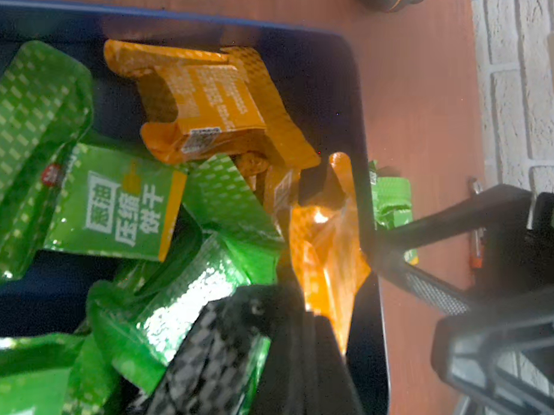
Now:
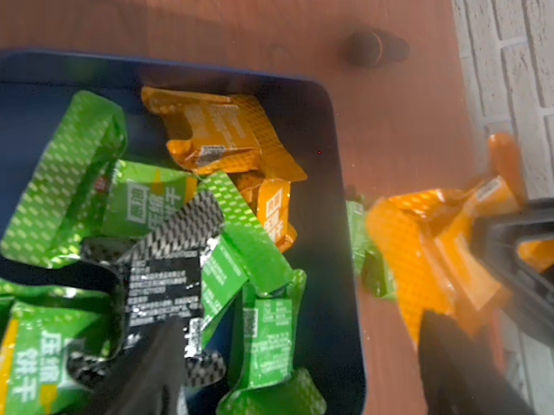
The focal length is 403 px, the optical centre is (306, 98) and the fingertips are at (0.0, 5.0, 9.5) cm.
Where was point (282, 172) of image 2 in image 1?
[290, 155]
